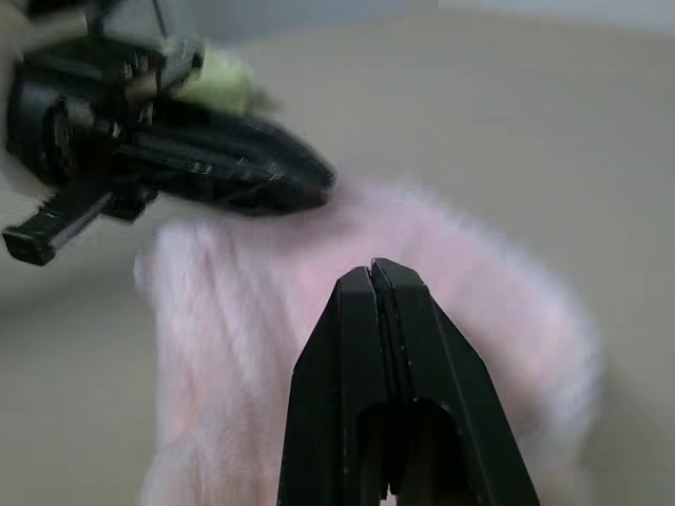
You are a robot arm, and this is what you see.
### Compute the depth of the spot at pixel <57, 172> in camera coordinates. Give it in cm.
Roughly 16 cm

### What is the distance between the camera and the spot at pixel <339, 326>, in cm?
Roughly 7 cm

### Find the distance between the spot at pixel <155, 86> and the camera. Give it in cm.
Roughly 16 cm

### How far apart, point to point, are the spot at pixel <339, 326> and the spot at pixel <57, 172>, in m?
Roughly 0.14 m

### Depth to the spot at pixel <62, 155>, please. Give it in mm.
Roughly 155 mm

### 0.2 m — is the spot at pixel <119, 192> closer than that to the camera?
Yes

